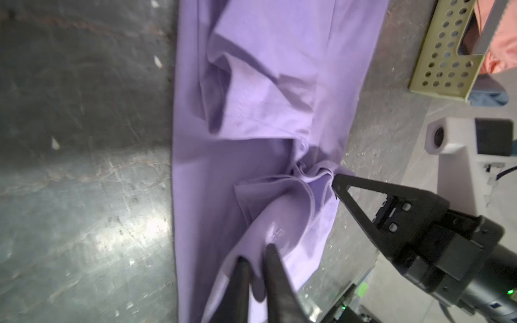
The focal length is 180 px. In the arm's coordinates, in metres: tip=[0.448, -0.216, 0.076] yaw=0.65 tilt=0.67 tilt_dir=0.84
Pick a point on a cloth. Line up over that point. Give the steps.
Cloth: pixel (273, 59)
Where the gripper would land: (208, 203)
Gap right in the picture ≈ 0.043 m
Gap up in the picture ≈ 0.093 m
Picture right, in the arm's axes = (cos(yaw), sin(yaw)) = (cos(0.65), sin(0.65)) = (0.796, 0.605)
Picture up, in the arm's axes = (-sin(yaw), cos(yaw)) = (-0.605, 0.796)
Move = gap right × picture right + gap up × picture up = 0.043 × (0.796, 0.605) + 0.093 × (-0.605, 0.796) = (-0.022, 0.100) m
Goal = tip + move = (0.448, -0.216) + (-0.022, 0.100) = (0.426, -0.116) m
Length of the move = √((-0.022)² + 0.100²) = 0.102 m
Already lined up (within 0.02 m)? 0.102 ≥ 0.02, so no
